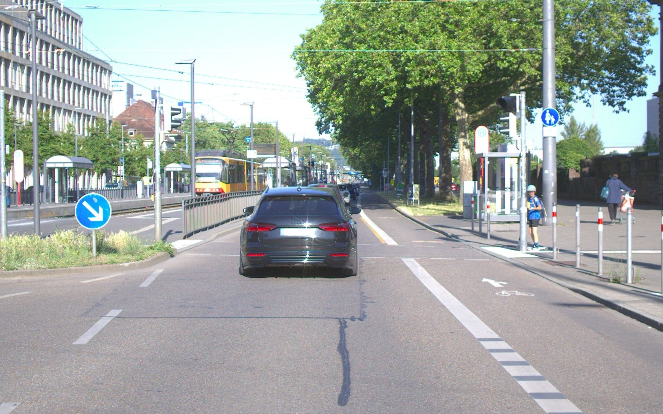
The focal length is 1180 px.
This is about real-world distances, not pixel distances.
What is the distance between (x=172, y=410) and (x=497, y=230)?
29.2m

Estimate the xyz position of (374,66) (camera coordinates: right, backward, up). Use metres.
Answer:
(2.01, -52.93, 6.07)

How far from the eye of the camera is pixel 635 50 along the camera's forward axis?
199ft

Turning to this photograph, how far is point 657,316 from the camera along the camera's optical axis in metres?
13.5

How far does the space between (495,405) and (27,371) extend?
3828 mm

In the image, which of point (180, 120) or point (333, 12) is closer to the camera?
point (180, 120)

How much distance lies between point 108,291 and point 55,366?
22.0 feet

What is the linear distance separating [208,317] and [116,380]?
14.2 feet

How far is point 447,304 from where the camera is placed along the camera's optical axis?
15.2 m

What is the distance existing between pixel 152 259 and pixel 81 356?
9924mm

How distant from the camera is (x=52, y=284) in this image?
17415mm

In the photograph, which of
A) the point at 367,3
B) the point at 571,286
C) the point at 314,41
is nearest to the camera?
the point at 571,286

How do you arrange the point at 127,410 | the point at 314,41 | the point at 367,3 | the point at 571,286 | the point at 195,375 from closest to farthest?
the point at 127,410
the point at 195,375
the point at 571,286
the point at 367,3
the point at 314,41

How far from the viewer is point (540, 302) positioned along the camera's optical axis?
15.6 m

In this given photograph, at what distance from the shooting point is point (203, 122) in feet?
105

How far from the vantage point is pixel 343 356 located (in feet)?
35.0

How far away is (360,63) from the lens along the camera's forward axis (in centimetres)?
5495

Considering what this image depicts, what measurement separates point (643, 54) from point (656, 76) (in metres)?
1.56

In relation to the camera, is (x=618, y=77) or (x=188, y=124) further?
(x=618, y=77)

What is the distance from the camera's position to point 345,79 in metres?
56.9

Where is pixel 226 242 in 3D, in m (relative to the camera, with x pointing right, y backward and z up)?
(-2.51, -28.73, -0.95)

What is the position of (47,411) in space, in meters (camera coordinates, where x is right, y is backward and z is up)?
(-1.89, -7.96, -1.40)
